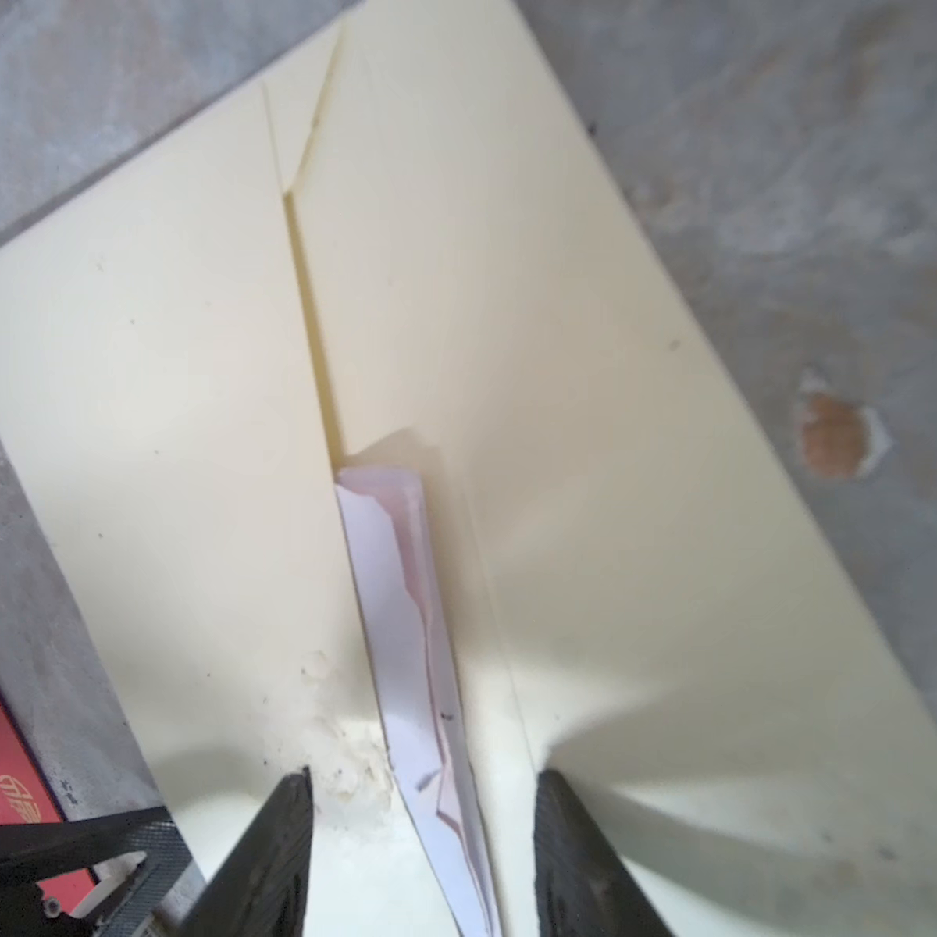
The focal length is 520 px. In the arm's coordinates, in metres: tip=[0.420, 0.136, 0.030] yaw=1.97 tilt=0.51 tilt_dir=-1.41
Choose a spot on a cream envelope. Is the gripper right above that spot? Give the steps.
Cream envelope: at (362, 278)
Going straight down, the gripper lands at: (431, 761)
Error right in the image ≈ -0.012 m
Error up in the image ≈ 0.082 m
Image right, in the arm's axes = (cos(yaw), sin(yaw)) = (cos(1.97), sin(1.97)) = (-0.389, 0.921)
Image up, in the arm's axes = (-sin(yaw), cos(yaw)) = (-0.921, -0.389)
Move = error right * image right + error up * image up = -0.012 * (-0.389, 0.921) + 0.082 * (-0.921, -0.389) = (-0.071, -0.043) m
New position = tip + move = (0.420, 0.136) + (-0.071, -0.043) = (0.349, 0.093) m
Distance to move = sqrt((-0.071)^2 + (-0.043)^2) = 0.083 m
Lined up (within 0.02 m)? 0.083 >= 0.02, so no
